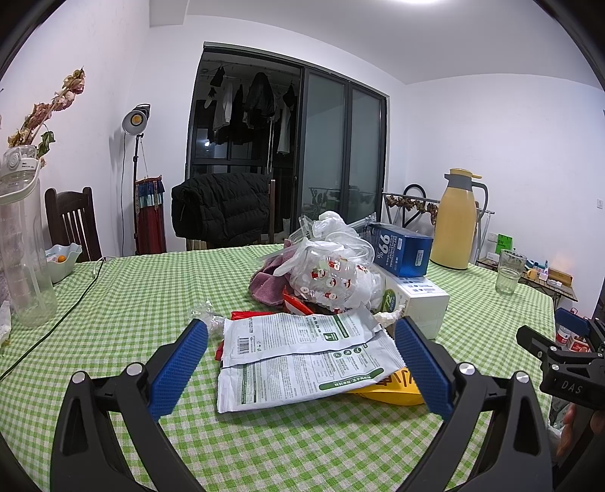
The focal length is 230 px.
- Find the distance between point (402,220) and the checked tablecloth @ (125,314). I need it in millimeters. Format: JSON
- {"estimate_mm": 3234}
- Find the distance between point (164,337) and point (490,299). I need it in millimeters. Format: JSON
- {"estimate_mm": 640}
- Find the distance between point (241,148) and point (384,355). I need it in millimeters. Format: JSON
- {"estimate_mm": 3807}
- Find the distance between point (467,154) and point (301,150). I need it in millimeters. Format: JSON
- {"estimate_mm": 1946}
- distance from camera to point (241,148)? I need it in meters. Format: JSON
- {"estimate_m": 3.40}
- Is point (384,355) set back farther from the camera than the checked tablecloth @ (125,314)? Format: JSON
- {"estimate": false}
